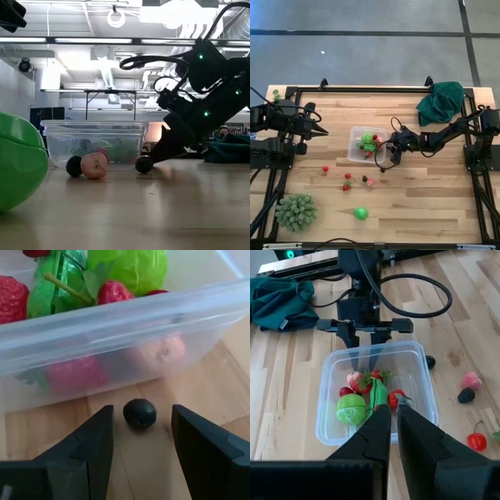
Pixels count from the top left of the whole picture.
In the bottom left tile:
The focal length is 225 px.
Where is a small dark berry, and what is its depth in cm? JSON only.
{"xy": [140, 415], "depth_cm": 10.4}
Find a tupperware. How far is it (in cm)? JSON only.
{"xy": [190, 301], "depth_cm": 6.7}
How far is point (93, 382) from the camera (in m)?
0.107
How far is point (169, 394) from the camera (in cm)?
12.0
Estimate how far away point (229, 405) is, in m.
0.116
